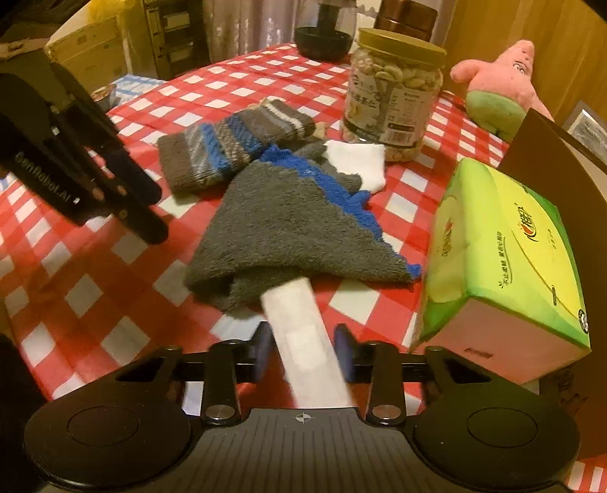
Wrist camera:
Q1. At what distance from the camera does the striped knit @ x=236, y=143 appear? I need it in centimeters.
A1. 22.8 centimeters

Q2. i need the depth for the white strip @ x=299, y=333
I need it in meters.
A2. 0.138 meters

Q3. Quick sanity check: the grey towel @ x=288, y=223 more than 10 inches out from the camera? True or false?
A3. false

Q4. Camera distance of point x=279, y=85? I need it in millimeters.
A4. 381 millimeters

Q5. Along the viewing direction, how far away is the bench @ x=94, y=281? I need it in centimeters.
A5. 16.8 centimeters

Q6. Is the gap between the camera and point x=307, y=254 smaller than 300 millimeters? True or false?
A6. true

